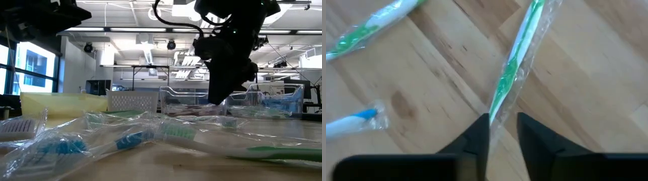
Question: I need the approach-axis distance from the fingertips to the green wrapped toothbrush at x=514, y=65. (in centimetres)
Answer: 5.0 cm

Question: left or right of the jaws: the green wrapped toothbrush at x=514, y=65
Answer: right

